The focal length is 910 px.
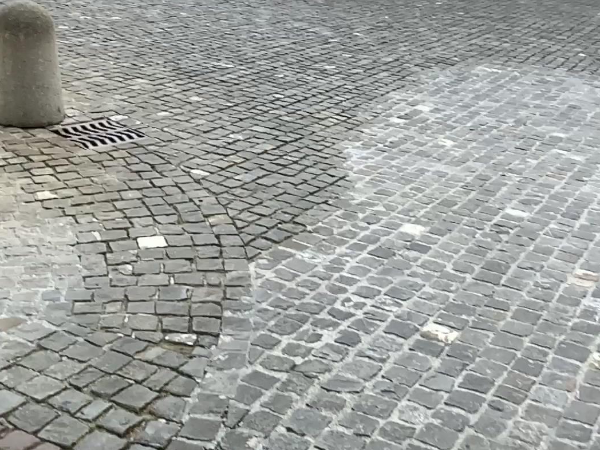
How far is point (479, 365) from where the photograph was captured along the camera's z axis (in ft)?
9.69

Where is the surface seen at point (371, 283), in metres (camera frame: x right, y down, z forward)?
(0.28, 0.22, 3.49)

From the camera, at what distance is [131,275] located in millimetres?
3433

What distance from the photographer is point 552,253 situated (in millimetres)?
3953

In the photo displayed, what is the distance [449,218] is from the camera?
423 centimetres

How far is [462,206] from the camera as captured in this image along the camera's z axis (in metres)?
4.41

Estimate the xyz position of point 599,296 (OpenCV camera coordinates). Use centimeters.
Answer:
(118, 28, 356)

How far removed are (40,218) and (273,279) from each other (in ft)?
3.68

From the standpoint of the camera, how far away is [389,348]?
3.01 metres

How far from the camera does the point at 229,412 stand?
2610 millimetres

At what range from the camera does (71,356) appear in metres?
2.85

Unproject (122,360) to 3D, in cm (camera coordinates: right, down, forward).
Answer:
(-54, 42, 284)

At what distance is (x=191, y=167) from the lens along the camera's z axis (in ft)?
15.4
